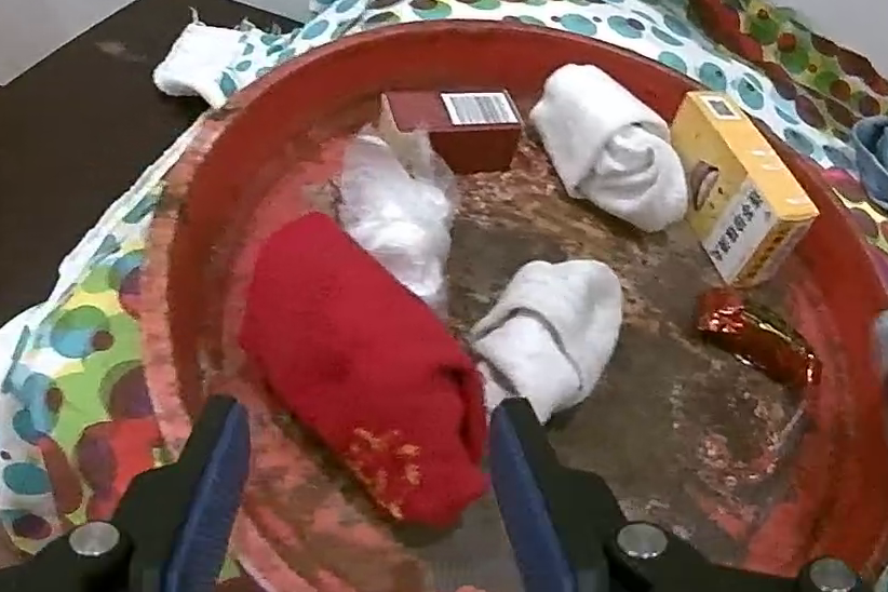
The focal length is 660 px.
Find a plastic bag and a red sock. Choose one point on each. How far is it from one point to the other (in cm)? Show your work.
Plastic bag: pixel (399, 216), depth ≈ 24.7 cm
Red sock: pixel (357, 358), depth ≈ 18.0 cm
Offset in the image plane ≈ 4.3 cm
Depth offset = 24.7 − 18.0 = 6.7 cm
Straight-line distance = √(offset in the image plane² + depth offset²) = √(4.3² + 6.7²) = 8.0 cm
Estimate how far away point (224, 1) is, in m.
0.69
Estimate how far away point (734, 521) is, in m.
0.20
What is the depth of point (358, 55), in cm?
32.0
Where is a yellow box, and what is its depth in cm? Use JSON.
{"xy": [753, 206], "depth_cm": 26.1}
